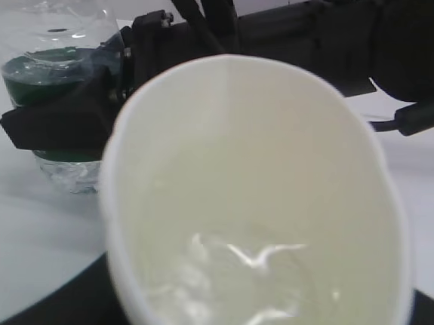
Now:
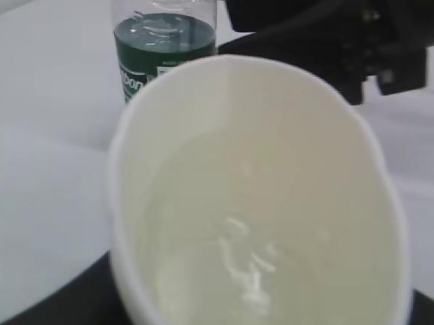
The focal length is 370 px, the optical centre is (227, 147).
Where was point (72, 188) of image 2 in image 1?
out of view
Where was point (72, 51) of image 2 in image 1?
out of view
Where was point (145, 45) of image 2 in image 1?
[40, 83]
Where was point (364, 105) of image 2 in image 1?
hidden
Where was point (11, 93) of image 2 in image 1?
out of view
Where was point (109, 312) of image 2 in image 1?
on the gripper
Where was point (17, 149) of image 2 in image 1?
out of view
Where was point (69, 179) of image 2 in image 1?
out of view
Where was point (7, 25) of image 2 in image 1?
out of view
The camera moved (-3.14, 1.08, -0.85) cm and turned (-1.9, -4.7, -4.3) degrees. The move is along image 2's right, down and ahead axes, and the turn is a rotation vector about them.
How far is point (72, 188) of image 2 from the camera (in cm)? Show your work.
In image 1: out of view, so can't triangulate
Depth: about 22.2 cm
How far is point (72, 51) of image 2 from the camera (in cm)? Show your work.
In image 1: out of view, so can't triangulate
Depth: about 38.1 cm
